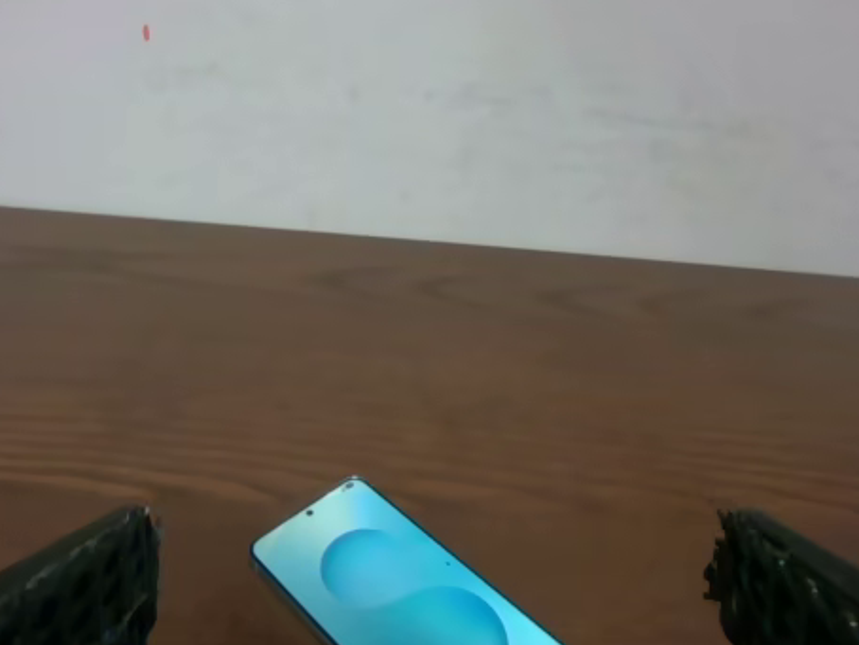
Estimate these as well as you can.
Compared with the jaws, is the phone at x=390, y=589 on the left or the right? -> Going by the photo, left.
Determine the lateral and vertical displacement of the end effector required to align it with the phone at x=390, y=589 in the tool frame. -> Go 0.019 m to the left and 0.148 m down.
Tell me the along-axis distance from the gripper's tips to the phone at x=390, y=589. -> 0.118 m along the approach axis.
